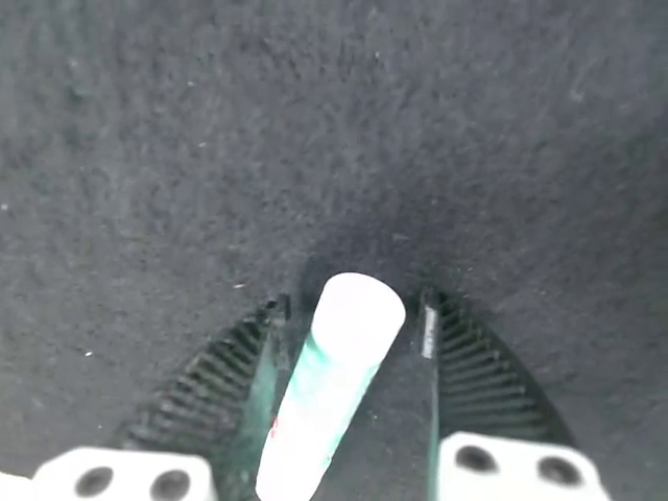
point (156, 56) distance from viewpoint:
103 millimeters.
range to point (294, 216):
118 millimeters.
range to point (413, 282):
123 millimeters.
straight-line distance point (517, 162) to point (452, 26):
32 millimeters.
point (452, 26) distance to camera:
92 millimeters.
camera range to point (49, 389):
169 millimeters.
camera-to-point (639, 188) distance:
104 millimeters.
